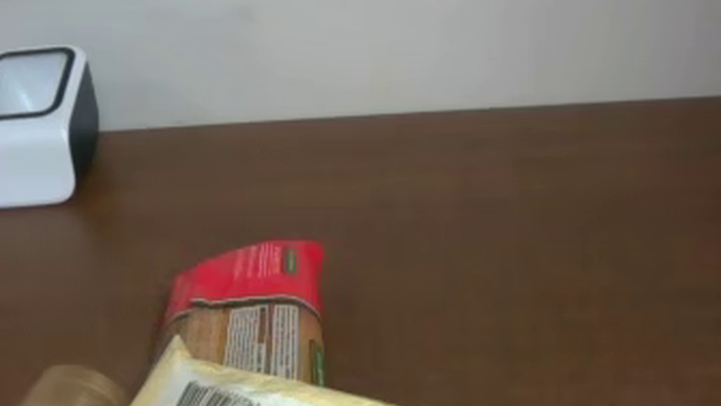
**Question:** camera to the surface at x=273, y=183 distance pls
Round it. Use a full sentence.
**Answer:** From the viewpoint of this photo, the surface at x=273, y=183 is 0.52 metres away.

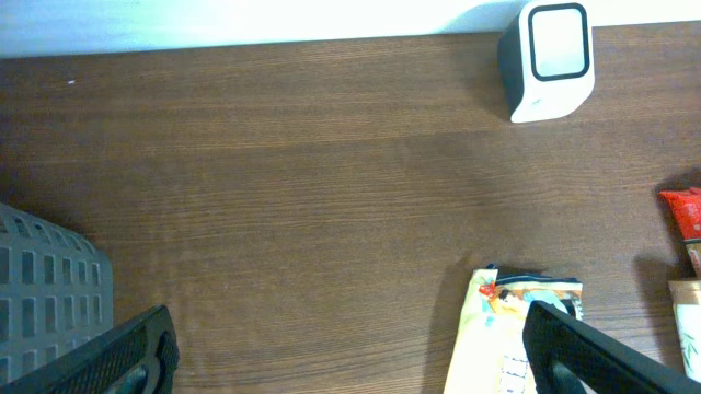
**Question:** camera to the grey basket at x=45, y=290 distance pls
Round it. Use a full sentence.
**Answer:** From the viewpoint of this photo, the grey basket at x=45, y=290 is 0.29 metres away.

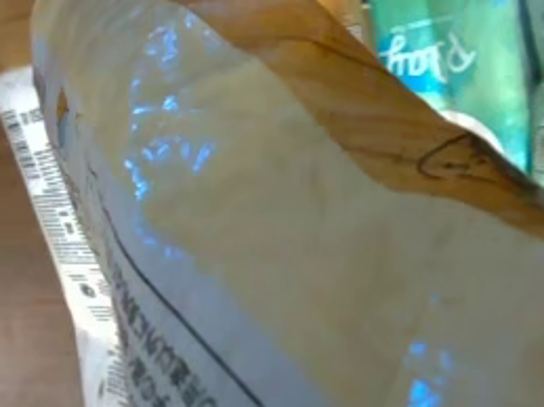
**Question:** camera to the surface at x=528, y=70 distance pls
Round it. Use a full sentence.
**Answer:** From the viewpoint of this photo, the surface at x=528, y=70 is 0.21 metres away.

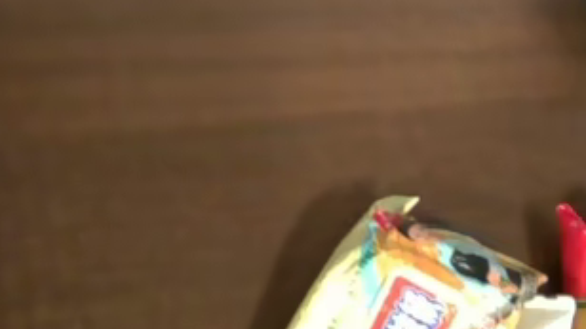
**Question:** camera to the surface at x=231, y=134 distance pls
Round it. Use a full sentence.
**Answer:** From the viewpoint of this photo, the surface at x=231, y=134 is 0.45 metres away.

